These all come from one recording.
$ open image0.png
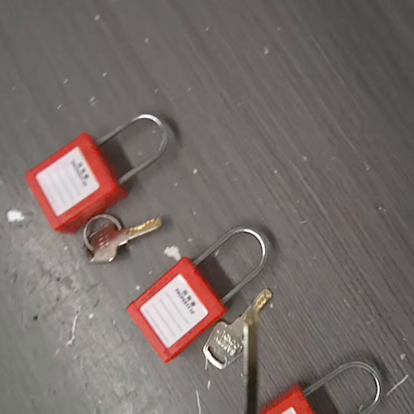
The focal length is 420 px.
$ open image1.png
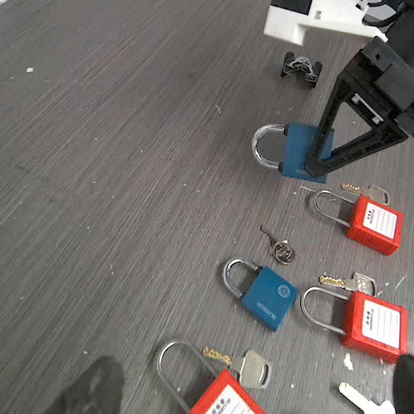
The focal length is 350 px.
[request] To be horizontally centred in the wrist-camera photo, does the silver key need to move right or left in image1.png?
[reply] Left
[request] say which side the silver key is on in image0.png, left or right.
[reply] Left
